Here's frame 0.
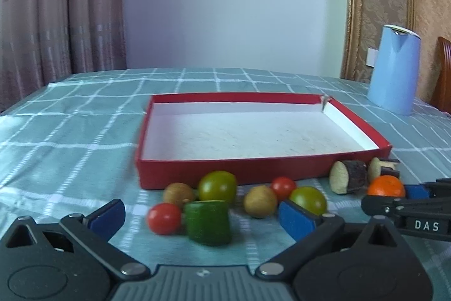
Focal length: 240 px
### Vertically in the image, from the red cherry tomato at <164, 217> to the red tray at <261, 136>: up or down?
up

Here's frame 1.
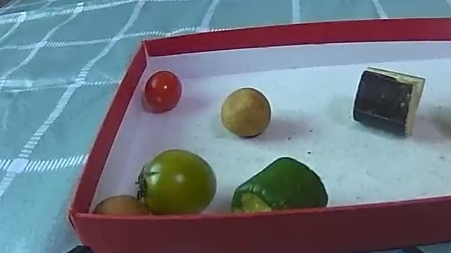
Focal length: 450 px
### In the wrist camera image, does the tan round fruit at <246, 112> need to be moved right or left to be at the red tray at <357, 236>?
right

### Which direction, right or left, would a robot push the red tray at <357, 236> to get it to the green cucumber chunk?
left

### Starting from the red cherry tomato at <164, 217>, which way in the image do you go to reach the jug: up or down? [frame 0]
up

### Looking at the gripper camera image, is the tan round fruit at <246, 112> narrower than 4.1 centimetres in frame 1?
yes

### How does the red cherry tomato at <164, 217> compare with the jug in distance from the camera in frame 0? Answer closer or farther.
closer

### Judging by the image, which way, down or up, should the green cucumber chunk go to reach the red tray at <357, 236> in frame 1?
down

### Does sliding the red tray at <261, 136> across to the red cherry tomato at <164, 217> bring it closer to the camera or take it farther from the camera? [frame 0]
closer

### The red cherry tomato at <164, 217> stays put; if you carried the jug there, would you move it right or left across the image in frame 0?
left

